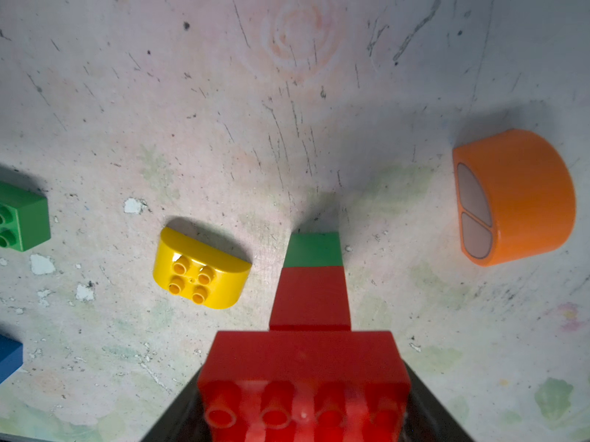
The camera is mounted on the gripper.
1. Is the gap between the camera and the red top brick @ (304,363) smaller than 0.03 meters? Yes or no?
No
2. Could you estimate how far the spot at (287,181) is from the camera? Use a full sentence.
The z-distance from the camera to the spot at (287,181) is 0.15 meters.
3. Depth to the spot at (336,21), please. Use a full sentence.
From the lens, the spot at (336,21) is about 0.12 meters away.
